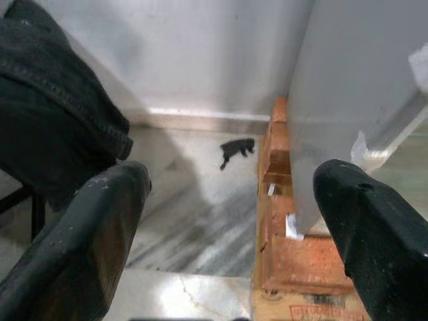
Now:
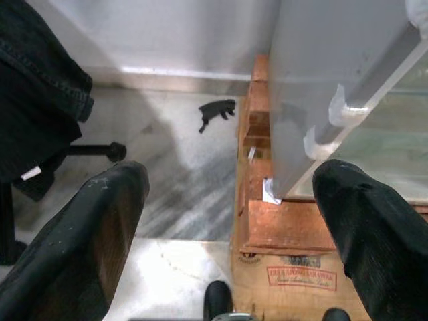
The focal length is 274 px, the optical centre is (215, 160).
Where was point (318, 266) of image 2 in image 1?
[343, 306]
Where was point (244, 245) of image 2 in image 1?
[267, 281]
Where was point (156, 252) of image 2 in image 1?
[178, 286]
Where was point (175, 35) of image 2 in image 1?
[200, 81]
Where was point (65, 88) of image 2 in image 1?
[111, 131]
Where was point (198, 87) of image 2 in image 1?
[220, 126]
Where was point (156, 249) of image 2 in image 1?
[179, 283]
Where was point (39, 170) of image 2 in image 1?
hidden
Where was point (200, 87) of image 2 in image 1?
[221, 127]
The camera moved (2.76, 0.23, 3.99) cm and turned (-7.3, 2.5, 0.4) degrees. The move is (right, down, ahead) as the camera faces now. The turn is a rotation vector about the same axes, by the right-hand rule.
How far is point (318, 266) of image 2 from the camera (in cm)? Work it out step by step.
In image 1: (343, 306)
Lens distortion: small
Corrected for the turn = (343, 306) rotated by (7.3, -2.5, -0.4) degrees = (323, 261)
Parallax in x = 323 − 318 = 5 px, too small to triangulate
Estimated depth ≈ 70.6 cm
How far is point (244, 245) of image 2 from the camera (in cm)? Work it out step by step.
In image 1: (267, 281)
Lens distortion: small
Corrected for the turn = (267, 281) rotated by (7.3, -2.5, -0.4) degrees = (253, 240)
Parallax in x = 253 − 244 = 9 px, too small to triangulate
Estimated depth ≈ 60.2 cm
